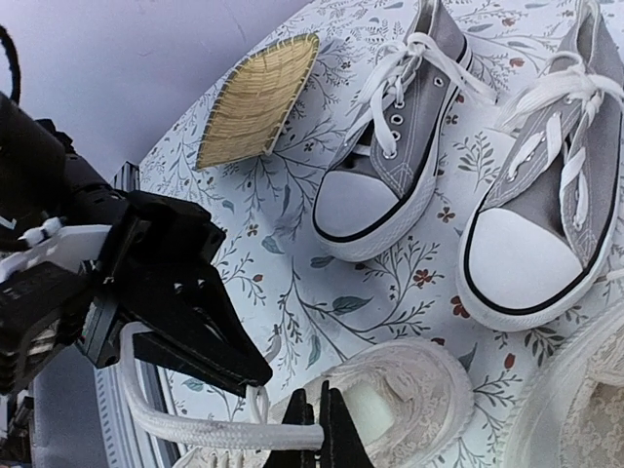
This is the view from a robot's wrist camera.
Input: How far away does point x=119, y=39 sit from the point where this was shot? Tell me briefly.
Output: I'd say 48.2 cm.
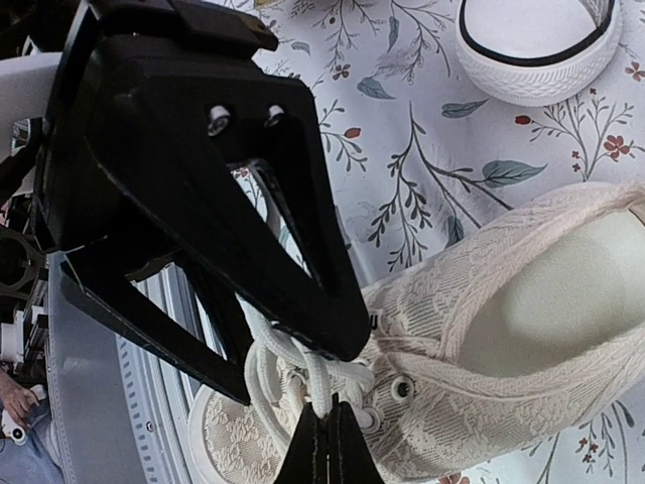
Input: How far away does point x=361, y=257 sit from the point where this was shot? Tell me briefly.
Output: I'd say 18.2 cm.
